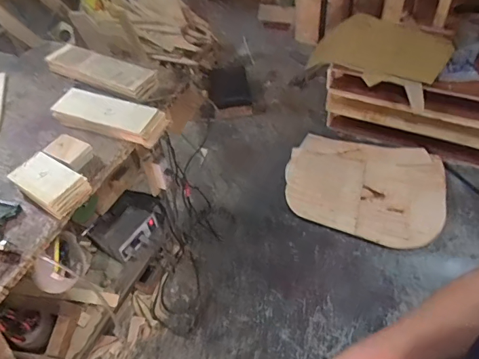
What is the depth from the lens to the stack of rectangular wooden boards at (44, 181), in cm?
98.9
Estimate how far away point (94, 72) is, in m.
1.227
